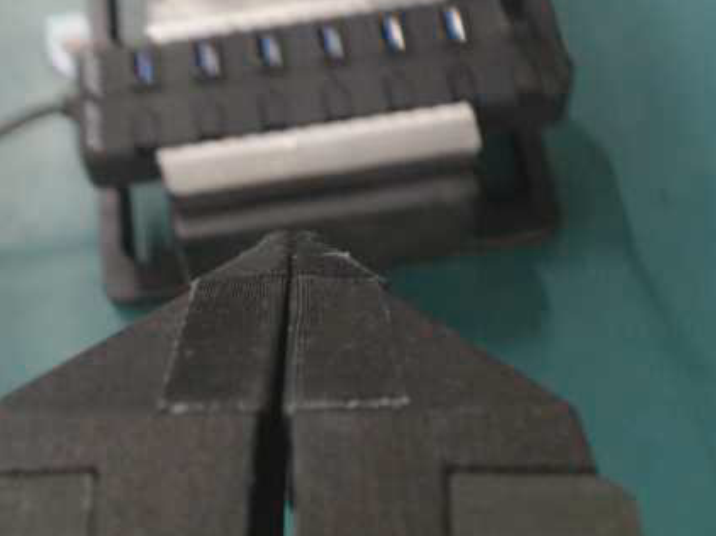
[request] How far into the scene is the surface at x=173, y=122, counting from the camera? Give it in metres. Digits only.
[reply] 0.351
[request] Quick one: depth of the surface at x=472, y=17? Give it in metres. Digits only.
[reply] 0.369
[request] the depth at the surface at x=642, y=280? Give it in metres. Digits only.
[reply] 0.385
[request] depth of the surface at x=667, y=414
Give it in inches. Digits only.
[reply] 14.4
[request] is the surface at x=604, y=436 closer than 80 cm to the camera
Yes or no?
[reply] yes
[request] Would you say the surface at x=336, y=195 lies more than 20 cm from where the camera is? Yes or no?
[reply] yes
